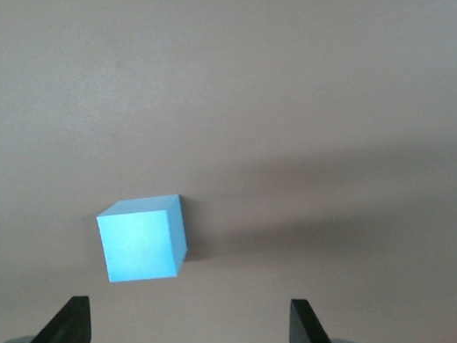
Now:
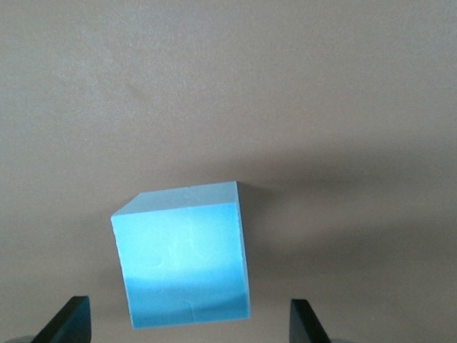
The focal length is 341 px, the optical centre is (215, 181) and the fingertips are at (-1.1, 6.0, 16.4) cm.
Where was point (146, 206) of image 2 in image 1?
[121, 210]
